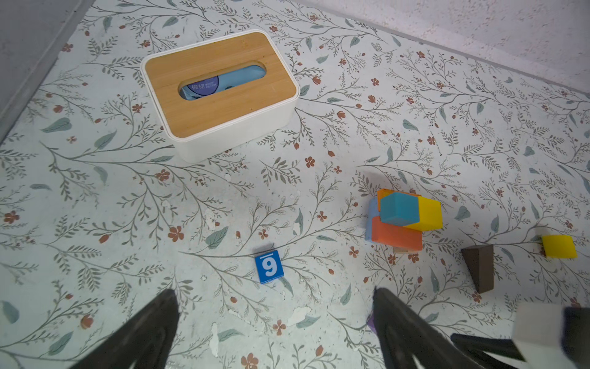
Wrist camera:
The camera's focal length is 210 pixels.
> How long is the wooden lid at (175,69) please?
around 16.7 centimetres
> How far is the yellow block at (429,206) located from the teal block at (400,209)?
around 3.9 centimetres
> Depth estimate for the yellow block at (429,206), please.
around 24.3 centimetres
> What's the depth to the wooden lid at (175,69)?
around 26.0 centimetres
